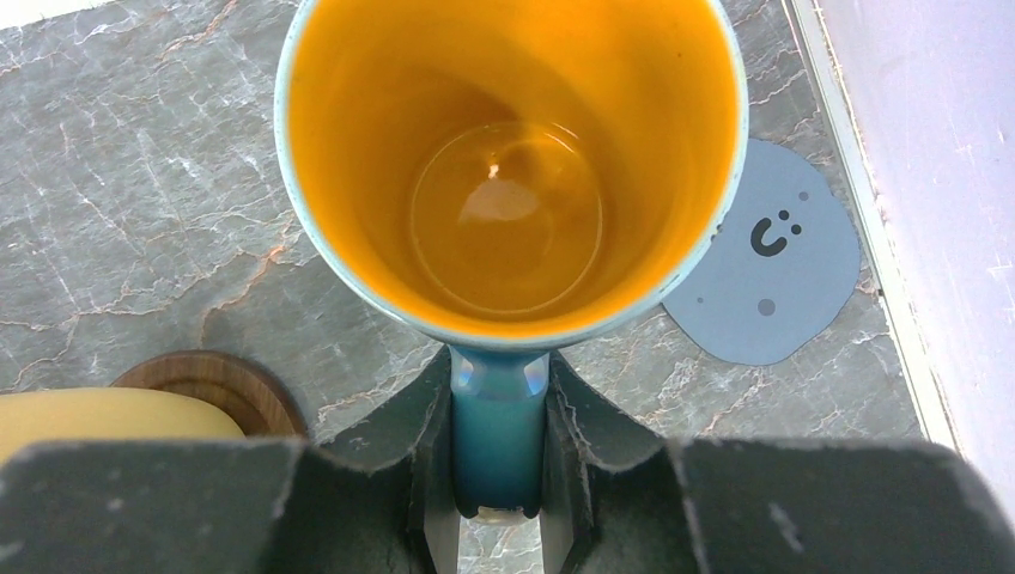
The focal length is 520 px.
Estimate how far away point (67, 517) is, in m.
0.031
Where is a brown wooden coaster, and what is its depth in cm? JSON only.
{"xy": [210, 376], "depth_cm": 19.7}
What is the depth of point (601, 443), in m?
0.075
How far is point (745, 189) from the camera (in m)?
0.209
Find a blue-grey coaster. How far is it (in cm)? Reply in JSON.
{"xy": [763, 293], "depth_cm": 20.6}
